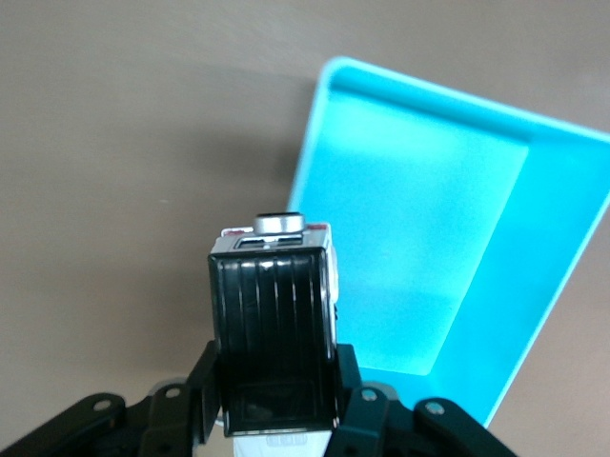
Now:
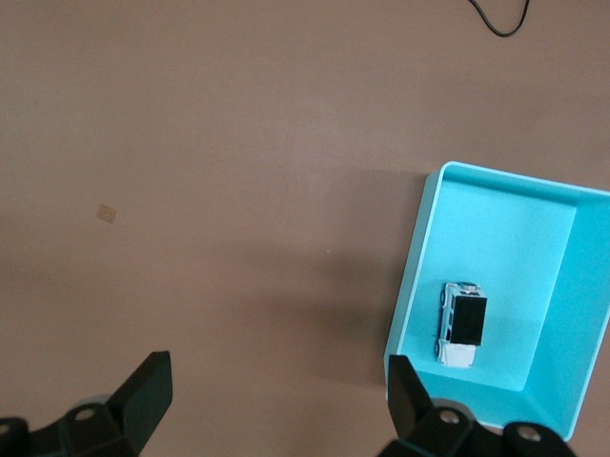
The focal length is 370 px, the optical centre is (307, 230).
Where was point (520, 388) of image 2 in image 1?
[425, 373]
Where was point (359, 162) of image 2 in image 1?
[205, 54]
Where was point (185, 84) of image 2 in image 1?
out of view
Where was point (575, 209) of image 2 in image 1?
[527, 148]
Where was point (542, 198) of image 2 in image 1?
[484, 130]
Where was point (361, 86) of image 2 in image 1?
out of view
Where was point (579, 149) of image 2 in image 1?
[545, 54]
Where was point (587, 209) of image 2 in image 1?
[545, 150]
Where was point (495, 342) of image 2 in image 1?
[397, 320]
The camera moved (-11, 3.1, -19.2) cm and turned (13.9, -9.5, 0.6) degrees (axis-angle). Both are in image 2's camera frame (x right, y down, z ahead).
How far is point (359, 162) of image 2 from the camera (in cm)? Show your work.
In image 1: (205, 54)
Lens distortion: small
With the camera's turn undone = (205, 54) rotated by (-13.9, 9.5, -0.6) degrees = (273, 159)
Disparity in x = 273 - 359 = -86 px
Pixels from centre = 273 - 307 = -34 px
Depth = (focal length × move right - pixels from centre × move ahead) / disparity = (370 × (-11) - (-34) × (-19.2)) / (-86) = (-4070 - 652.8) / (-86) = -4722.8 / (-86) = 54.9 cm
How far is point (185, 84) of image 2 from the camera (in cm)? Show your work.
In image 1: out of view, so can't triangulate
Depth by eye ≈ 54.8 cm
